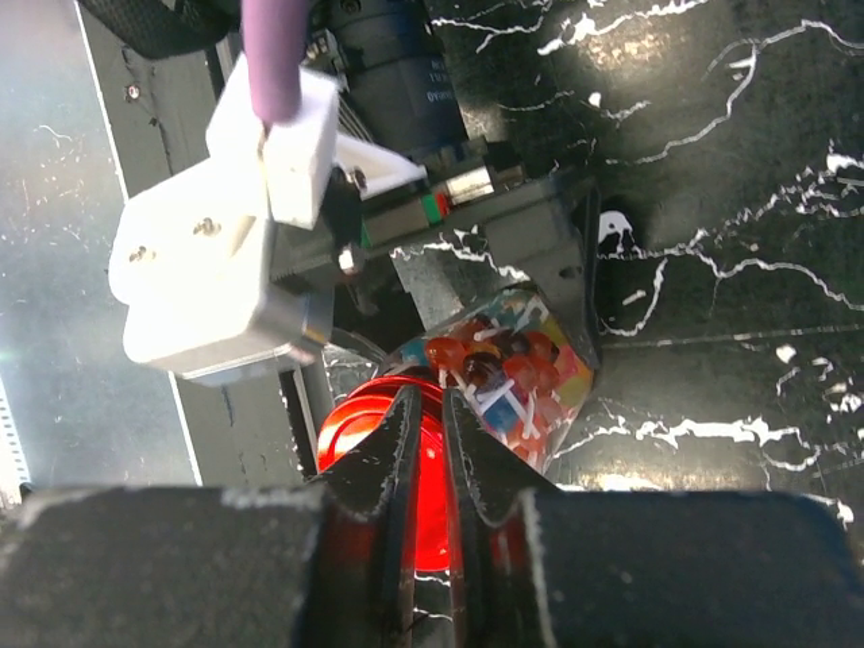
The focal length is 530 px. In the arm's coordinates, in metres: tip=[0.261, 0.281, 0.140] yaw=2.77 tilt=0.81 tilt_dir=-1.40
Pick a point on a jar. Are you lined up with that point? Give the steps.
Jar: pixel (502, 351)
Going straight down, the gripper lands at: (505, 354)
Offset right in the image: about -0.003 m
Offset up in the image: about 0.000 m
Image right, in the arm's axes = (cos(yaw), sin(yaw)) = (cos(2.77), sin(2.77)) = (-0.932, 0.363)
Image up, in the arm's axes = (-sin(yaw), cos(yaw)) = (-0.363, -0.932)
Move = offset right * image right + offset up * image up = -0.003 * (-0.932, 0.363) + 0.000 * (-0.363, -0.932) = (0.003, -0.001) m
New position = tip + move = (0.261, 0.281) + (0.003, -0.001) = (0.264, 0.280) m
Distance to move = sqrt(0.003^2 + (-0.001)^2) = 0.003 m
Lined up (within 0.02 m)? 0.003 < 0.02, so yes
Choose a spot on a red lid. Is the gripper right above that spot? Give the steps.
Red lid: pixel (358, 415)
Going straight down, the gripper lands at: (505, 354)
Offset right in the image: about -0.029 m
Offset up in the image: about -0.011 m
Image right, in the arm's axes = (cos(yaw), sin(yaw)) = (cos(2.77), sin(2.77)) = (-0.932, 0.363)
Image up, in the arm's axes = (-sin(yaw), cos(yaw)) = (-0.363, -0.932)
Move = offset right * image right + offset up * image up = -0.029 * (-0.932, 0.363) + (-0.011) * (-0.363, -0.932) = (0.031, 0.000) m
New position = tip + move = (0.261, 0.281) + (0.031, 0.000) = (0.292, 0.281) m
Distance to move = sqrt(0.031^2 + 0.000^2) = 0.031 m
Lined up (within 0.02 m)? 0.031 >= 0.02, so no
